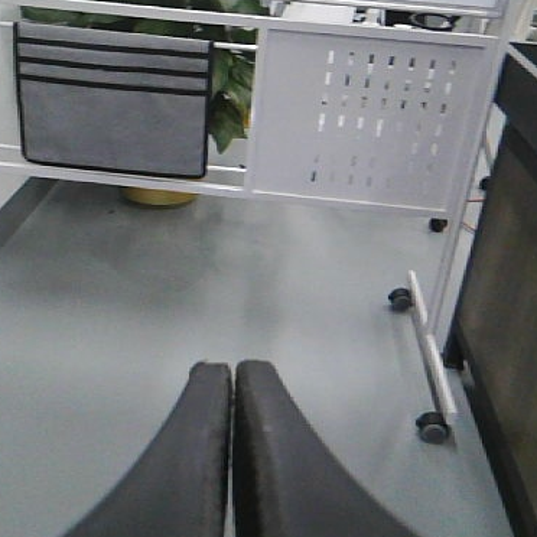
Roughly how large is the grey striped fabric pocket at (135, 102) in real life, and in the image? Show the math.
Physical size ≈ 39.4 cm
Opposite edges: (18, 91), (206, 110)
Size in pixels = √((206 − 18)² + (110 − 91)²) = 189 px
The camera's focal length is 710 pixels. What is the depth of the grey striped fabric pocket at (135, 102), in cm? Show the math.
Distance = focal length × physical size / size in pixels = 710 × 39.4 / 189 = 148.0 cm
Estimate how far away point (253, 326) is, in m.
1.75
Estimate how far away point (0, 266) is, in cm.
202.5
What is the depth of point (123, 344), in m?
1.74
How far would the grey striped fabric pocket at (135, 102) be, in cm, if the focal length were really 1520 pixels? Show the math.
Distance = focal length × physical size / size in pixels = 1520 × 39.4 / 189 = 316.9 cm
